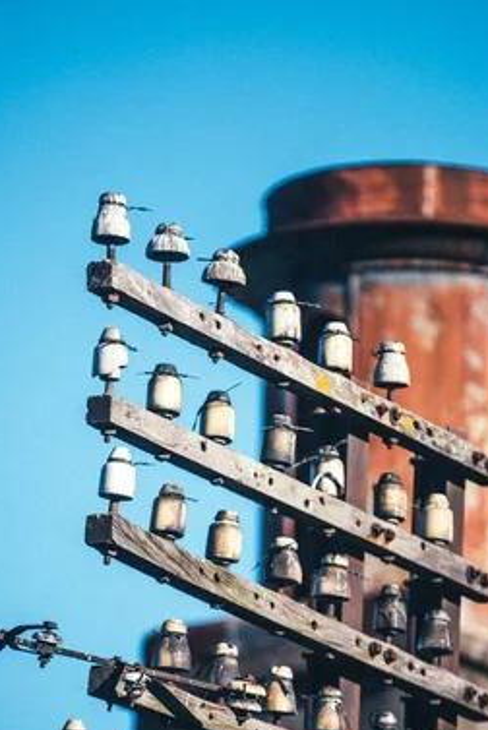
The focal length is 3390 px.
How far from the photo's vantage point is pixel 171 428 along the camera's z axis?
22232mm

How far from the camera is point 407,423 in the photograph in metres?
24.5

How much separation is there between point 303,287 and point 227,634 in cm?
385

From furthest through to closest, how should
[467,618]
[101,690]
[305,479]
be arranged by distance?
[467,618], [305,479], [101,690]

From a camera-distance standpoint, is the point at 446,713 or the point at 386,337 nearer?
the point at 446,713

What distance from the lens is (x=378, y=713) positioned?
956 inches

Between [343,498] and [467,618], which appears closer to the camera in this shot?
[343,498]

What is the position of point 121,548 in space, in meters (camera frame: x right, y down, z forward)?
(-0.79, 1.18, 21.70)

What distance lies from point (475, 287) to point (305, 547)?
1059 cm

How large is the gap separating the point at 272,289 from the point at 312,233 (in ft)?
3.76

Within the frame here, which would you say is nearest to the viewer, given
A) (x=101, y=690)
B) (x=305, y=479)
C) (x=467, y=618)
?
(x=101, y=690)

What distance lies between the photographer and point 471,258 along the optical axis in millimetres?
34247

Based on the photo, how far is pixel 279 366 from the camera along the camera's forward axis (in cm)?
2326

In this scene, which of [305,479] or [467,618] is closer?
[305,479]

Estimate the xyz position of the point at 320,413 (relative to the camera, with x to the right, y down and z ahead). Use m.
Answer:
(0.54, 0.34, 24.08)

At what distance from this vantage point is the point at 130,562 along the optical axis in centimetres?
2192

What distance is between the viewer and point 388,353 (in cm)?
2451

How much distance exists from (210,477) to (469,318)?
39.0ft

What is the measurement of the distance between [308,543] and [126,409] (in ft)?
8.84

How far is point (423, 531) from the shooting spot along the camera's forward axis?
24.8 meters

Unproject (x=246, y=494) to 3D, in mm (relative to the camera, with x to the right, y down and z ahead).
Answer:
(20, 880, 22955)

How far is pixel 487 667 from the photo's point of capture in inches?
1265

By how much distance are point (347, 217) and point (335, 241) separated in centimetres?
26
